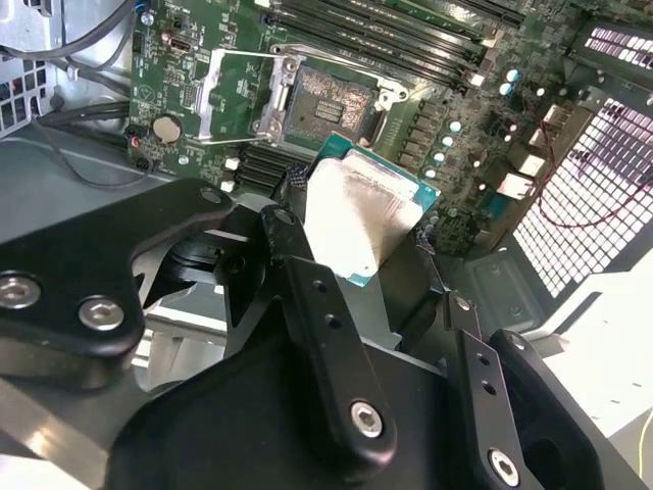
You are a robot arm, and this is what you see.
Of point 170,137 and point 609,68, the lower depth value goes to point 609,68.
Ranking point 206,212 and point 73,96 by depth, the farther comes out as point 73,96.
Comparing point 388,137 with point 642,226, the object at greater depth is point 388,137.
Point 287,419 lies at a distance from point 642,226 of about 23 cm.
